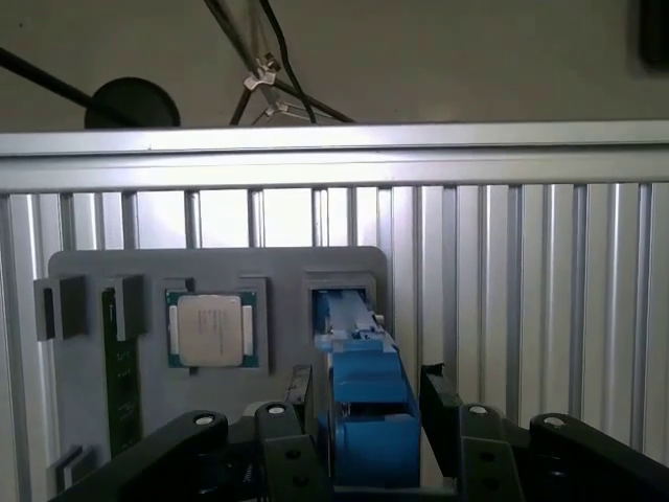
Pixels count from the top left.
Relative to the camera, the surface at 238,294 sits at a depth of 24 cm.
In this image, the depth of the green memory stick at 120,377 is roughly 24 cm.
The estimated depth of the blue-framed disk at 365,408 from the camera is 11 cm.
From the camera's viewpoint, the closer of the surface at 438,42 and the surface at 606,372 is the surface at 606,372.
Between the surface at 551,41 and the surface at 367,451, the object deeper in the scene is the surface at 551,41.
